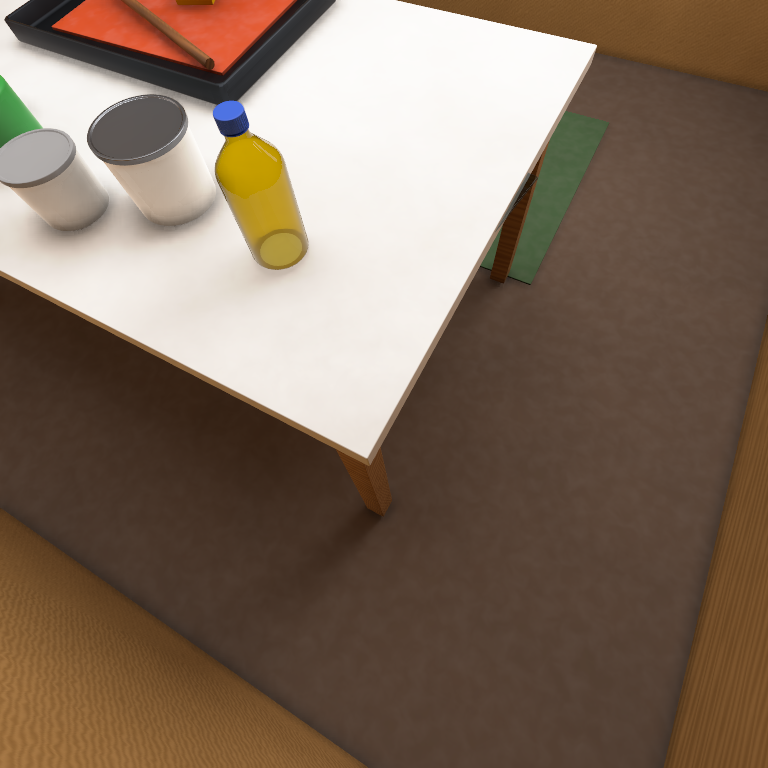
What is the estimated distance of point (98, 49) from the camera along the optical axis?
958 millimetres

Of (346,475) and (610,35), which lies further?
(610,35)

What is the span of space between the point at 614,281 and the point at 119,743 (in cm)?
177.2

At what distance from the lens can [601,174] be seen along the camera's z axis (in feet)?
5.956

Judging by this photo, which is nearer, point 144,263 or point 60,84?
point 144,263

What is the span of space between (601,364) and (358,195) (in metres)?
1.042

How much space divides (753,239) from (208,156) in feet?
6.098

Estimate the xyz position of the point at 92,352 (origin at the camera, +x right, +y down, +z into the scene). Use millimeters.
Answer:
(-1038, -112, 1595)

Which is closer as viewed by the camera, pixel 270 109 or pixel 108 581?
pixel 270 109

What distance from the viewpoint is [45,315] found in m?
1.677

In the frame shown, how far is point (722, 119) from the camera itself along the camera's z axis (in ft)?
6.262

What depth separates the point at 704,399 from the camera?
1.392m

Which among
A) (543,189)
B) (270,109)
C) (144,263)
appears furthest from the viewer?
(543,189)

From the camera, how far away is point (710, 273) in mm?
1585

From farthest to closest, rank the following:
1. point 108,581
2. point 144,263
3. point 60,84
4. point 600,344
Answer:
point 600,344
point 108,581
point 60,84
point 144,263

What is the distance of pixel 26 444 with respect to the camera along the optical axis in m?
1.460

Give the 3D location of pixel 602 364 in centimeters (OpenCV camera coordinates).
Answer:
(71.3, -6.4, 146.2)

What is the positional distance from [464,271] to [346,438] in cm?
32.7

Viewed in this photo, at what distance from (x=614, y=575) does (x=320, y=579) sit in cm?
79.4

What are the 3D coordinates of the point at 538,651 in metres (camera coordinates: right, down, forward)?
(0.392, 0.679, 1.137)

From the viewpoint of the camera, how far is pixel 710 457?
1316 millimetres

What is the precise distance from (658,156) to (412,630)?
2.011 metres

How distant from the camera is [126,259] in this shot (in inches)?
30.11
